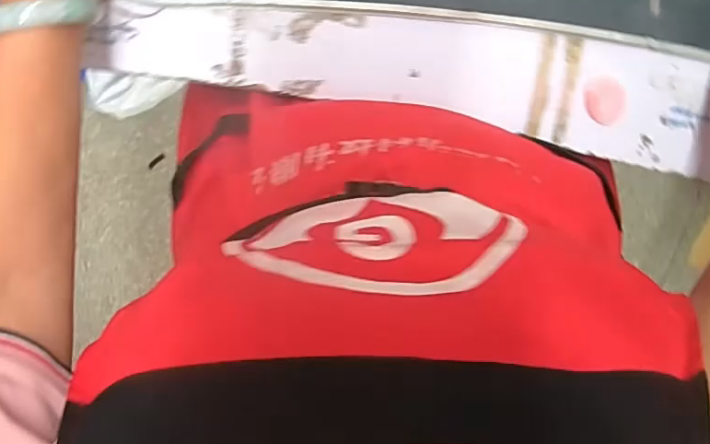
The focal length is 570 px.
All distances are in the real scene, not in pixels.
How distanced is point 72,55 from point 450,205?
8.30 inches

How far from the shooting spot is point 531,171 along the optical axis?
0.33m

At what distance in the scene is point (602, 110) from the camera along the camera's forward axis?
1.249 ft

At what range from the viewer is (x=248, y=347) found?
0.19 m

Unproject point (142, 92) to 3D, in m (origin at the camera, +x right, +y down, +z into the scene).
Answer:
(-0.343, -0.211, 0.862)

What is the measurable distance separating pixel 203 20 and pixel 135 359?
245 millimetres

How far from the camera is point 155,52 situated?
362 millimetres

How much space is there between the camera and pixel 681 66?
0.36m

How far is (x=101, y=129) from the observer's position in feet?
3.64

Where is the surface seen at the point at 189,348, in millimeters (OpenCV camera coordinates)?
(-58, 46, 192)

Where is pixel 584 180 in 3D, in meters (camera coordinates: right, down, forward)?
(0.159, -0.026, 0.367)

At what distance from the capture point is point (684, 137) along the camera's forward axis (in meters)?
0.39

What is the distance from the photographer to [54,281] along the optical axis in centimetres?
26.8

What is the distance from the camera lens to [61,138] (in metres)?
0.27
